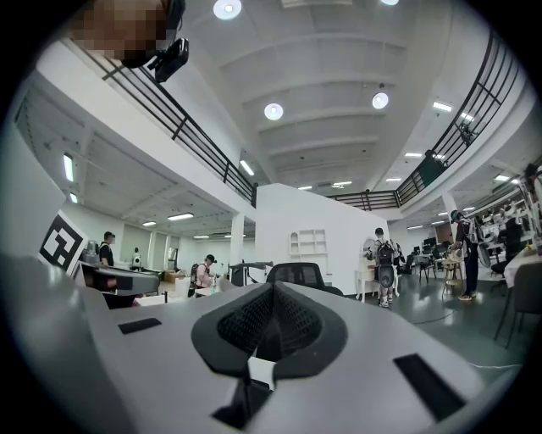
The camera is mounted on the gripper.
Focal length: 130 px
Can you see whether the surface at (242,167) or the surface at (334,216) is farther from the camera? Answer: the surface at (242,167)
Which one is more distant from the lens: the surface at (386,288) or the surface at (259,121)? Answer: the surface at (259,121)
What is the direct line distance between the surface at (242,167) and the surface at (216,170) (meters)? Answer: ~4.01 metres
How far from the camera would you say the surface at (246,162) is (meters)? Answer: ~6.19 metres
